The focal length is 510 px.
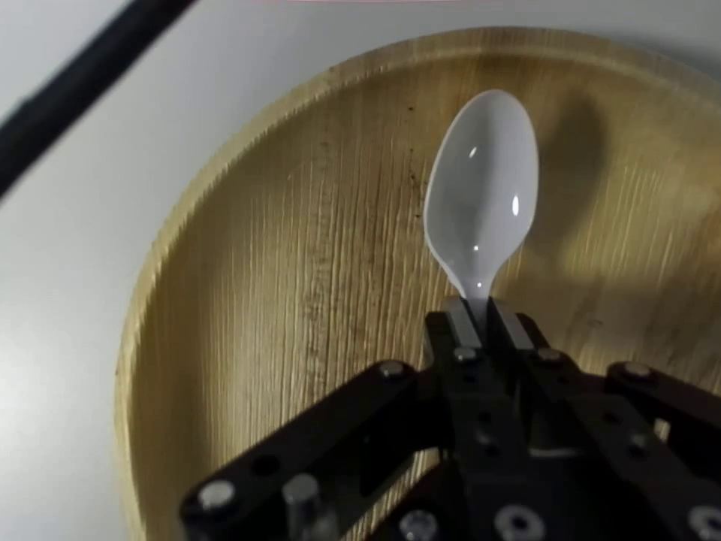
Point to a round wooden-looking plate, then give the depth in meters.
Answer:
[262, 264], 0.197 meters

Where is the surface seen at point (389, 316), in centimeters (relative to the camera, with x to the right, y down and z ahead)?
(1.1, 1.7, 19.2)

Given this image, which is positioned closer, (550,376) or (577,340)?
(550,376)

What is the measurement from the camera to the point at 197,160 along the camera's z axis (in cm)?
20.5

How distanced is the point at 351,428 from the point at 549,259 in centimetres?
11.7

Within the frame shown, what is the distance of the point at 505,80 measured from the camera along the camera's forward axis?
17.1cm

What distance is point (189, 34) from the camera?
20.6cm

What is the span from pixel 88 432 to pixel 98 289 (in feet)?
0.188

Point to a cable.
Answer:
[16,143]

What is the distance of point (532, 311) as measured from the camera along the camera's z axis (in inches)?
7.31

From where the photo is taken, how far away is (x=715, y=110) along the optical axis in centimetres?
15.7

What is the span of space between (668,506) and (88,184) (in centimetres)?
21.8

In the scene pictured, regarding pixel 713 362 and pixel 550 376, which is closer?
pixel 550 376

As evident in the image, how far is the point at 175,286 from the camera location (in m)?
0.188

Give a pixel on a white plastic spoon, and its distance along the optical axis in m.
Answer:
[484, 180], 0.167 m

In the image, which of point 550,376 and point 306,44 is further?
point 306,44

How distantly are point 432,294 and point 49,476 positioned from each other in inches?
6.70

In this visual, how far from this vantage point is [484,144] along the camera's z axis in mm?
166

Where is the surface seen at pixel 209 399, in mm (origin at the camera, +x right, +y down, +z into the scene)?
(-58, 50, 200)

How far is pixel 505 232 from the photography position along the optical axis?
0.166 m
